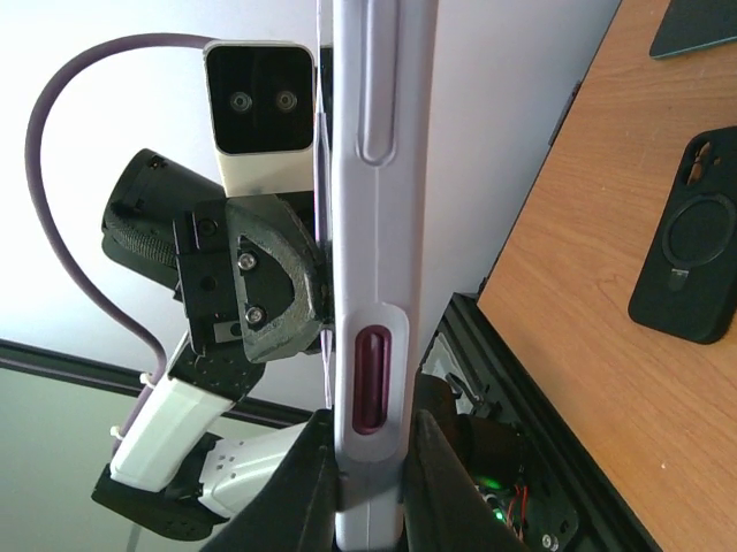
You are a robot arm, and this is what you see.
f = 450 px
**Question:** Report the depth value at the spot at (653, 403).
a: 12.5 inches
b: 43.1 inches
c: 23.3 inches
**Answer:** a

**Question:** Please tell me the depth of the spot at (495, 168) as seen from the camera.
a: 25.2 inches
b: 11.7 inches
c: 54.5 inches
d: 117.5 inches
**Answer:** a

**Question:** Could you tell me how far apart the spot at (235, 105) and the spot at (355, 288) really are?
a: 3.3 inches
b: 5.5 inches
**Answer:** b

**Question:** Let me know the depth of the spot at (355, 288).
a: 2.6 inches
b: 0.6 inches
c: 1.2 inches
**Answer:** a

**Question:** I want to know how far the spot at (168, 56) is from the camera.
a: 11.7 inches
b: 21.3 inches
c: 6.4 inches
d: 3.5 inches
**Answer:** b

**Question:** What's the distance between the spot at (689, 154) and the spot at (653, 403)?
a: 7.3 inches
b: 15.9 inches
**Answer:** a

